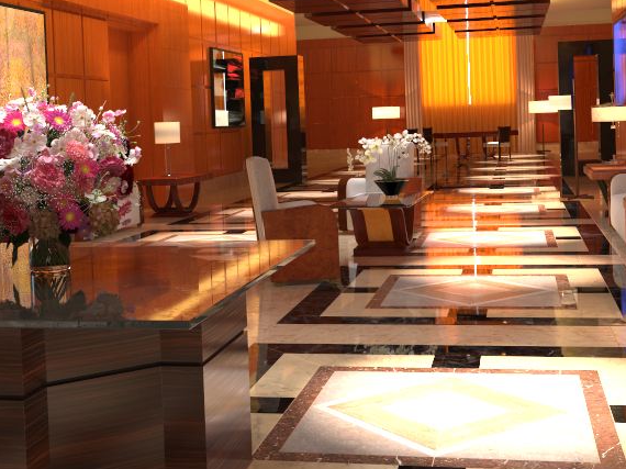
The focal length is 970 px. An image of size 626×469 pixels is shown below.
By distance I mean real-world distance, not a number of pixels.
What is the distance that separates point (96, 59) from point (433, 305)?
7.49m

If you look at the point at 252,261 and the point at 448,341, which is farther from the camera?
the point at 448,341

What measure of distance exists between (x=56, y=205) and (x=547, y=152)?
1046 inches

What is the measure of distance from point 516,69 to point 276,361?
25.3 m

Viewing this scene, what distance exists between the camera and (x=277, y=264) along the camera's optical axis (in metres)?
3.44

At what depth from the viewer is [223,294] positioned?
287 cm

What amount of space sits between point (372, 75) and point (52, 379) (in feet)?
91.0

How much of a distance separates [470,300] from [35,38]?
6421 mm

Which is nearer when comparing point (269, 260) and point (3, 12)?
point (269, 260)

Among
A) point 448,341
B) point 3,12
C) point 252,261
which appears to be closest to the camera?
point 252,261

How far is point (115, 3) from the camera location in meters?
12.6

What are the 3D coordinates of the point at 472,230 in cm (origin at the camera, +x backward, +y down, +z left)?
(-1039, -5, -170)

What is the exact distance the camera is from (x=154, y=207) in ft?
42.6

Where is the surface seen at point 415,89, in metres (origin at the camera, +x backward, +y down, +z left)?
(-29.64, -4.45, -3.16)

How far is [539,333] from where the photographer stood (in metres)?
5.53

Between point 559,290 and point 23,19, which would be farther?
point 23,19

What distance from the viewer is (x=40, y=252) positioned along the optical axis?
11.2 feet

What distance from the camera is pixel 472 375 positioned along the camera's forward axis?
15.5 ft

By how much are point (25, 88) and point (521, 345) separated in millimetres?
7088

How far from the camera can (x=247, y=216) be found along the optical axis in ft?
41.7

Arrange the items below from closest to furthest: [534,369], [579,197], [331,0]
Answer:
[534,369] → [579,197] → [331,0]

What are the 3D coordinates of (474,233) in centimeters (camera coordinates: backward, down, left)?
(-1010, -2, -167)

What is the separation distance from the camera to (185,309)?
2673 mm
